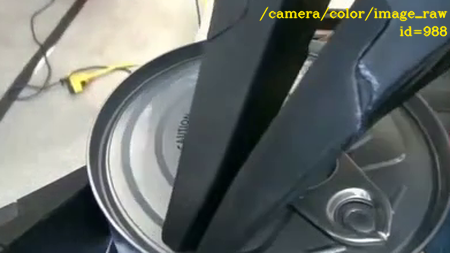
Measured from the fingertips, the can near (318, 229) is 3.5 cm away.
